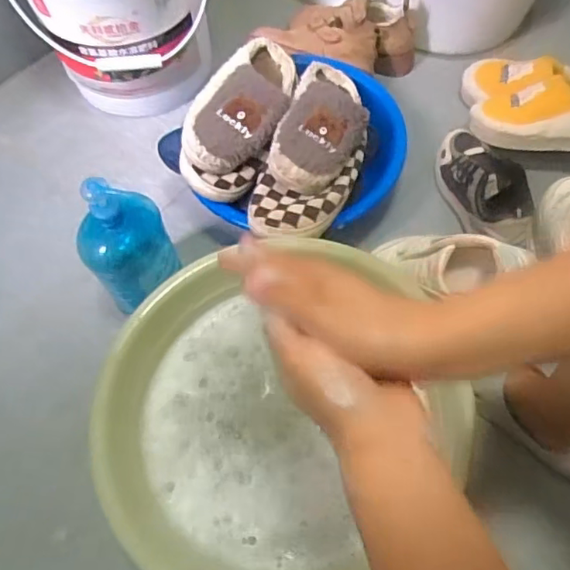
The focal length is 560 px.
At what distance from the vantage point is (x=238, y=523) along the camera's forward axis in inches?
25.08

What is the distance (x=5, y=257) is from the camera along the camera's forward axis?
2.963ft

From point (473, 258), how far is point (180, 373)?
1.319ft

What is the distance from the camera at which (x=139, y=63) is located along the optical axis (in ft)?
2.86

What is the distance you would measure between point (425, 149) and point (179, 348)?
53.8cm

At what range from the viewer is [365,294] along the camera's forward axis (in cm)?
30.3

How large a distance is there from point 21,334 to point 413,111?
2.389 ft

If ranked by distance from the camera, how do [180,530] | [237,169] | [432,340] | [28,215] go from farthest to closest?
[28,215] > [237,169] > [180,530] > [432,340]

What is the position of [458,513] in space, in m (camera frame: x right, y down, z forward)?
(0.085, 0.111, 0.270)

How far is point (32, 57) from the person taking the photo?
1033 millimetres

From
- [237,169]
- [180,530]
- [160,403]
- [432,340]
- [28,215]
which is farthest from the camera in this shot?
[28,215]

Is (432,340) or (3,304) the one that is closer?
(432,340)

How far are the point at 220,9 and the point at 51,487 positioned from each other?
0.86m

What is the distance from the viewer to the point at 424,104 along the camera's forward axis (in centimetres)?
98.3

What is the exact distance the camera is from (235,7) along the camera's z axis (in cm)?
109.0

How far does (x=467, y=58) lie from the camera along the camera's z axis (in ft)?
3.25

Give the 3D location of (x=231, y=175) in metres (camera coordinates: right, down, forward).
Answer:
(-0.073, -0.154, 0.785)

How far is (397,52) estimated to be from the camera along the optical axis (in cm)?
95.2

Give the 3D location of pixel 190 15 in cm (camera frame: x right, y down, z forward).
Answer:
(-14.6, -42.5, 88.2)

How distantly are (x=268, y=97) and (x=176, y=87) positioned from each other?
0.936 ft

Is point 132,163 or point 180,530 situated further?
point 132,163

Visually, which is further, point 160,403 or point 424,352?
point 160,403

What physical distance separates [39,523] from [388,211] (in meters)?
0.65
